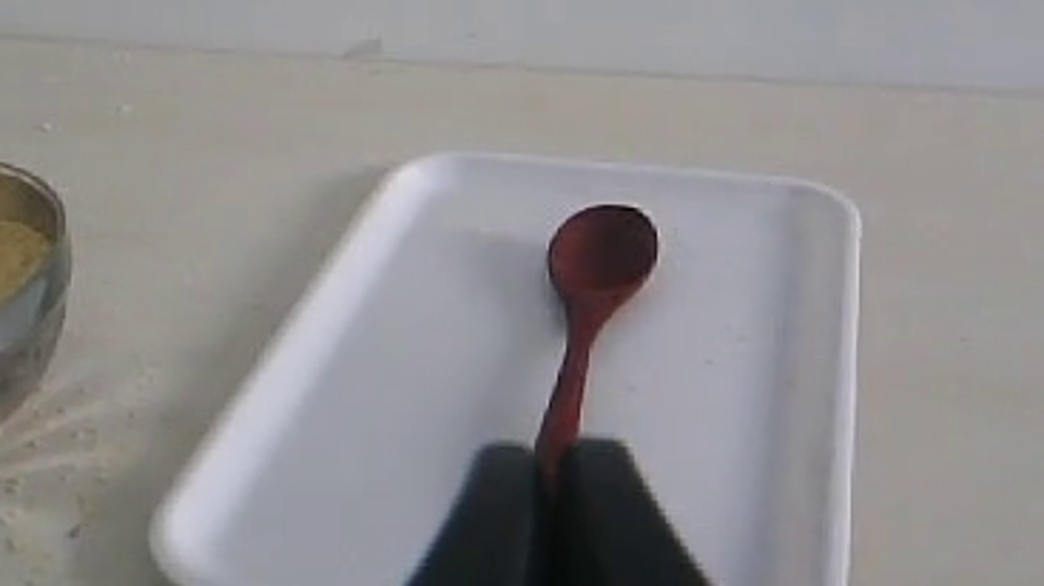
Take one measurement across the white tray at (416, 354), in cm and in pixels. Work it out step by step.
Real size ≈ 19.7 cm
Edges: (253, 371), (850, 431)
Apparent size = √((850 − 253)² + (431 − 371)²) = 600 px
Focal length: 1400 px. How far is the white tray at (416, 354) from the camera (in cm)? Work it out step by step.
Distance = focal length × real size / apparent size = 1400 × 19.7 / 600 = 46.0 cm
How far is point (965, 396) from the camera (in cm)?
47.1
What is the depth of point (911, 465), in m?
0.439
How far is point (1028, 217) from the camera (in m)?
0.575
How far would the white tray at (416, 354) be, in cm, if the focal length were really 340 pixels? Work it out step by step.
Distance = focal length × real size / apparent size = 340 × 19.7 / 600 = 11.2 cm
